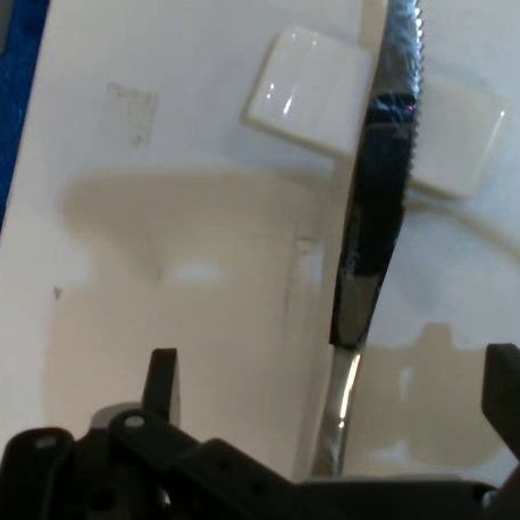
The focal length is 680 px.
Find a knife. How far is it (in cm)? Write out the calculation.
Pixel: (374, 216)
Endpoints: (345, 222), (399, 231)
Size in pixels = sqrt((399 - 345)^2 + (231 - 222)^2) = 55 px
Real size ≈ 1.6 cm
Distance = focal length * real size / size in pixels = 680 * 1.6 / 55 = 19.8 cm
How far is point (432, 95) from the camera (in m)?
0.210
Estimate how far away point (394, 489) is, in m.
0.104
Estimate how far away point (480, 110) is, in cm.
20.8
